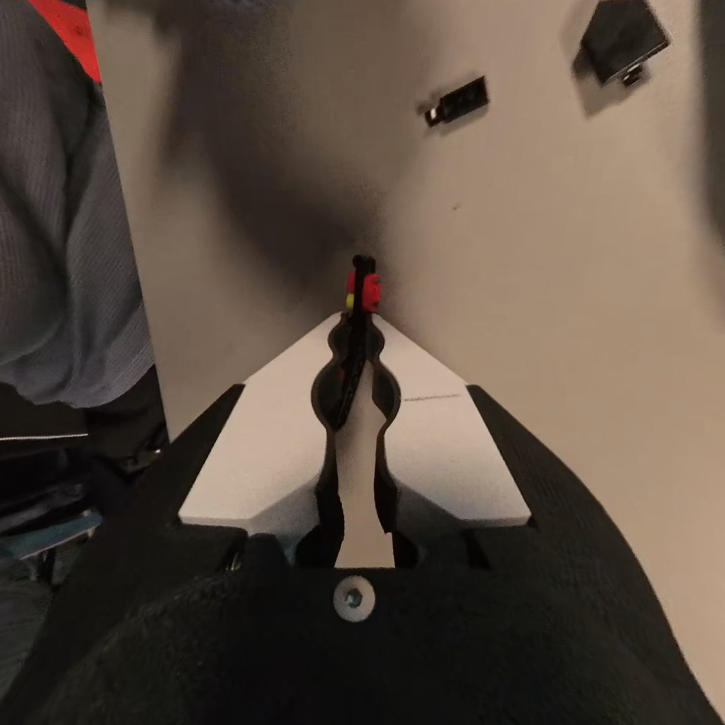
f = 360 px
- direct distance pixel x=133, y=398–pixel x=530, y=33 (centimeters): 46
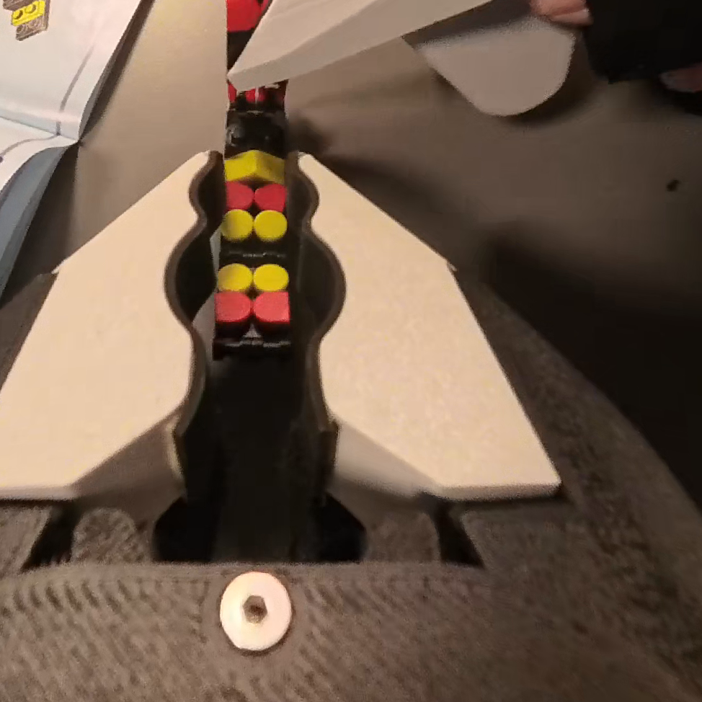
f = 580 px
- direct distance pixel x=387, y=197–pixel x=336, y=278 (centimeters): 7
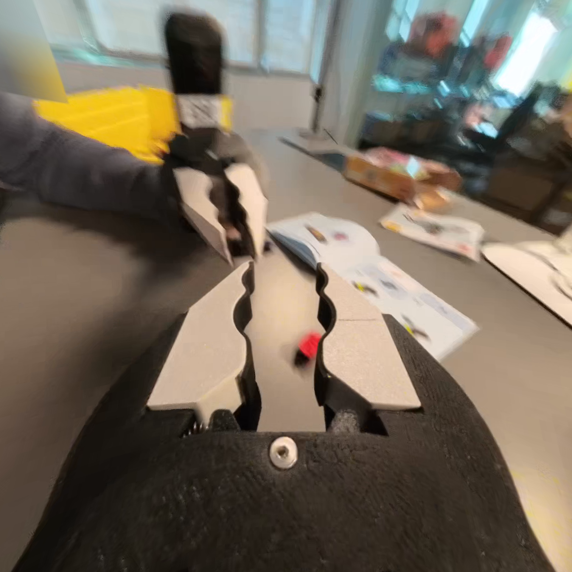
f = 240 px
- direct distance pixel x=214, y=18–pixel x=304, y=28 (centimeters): 102
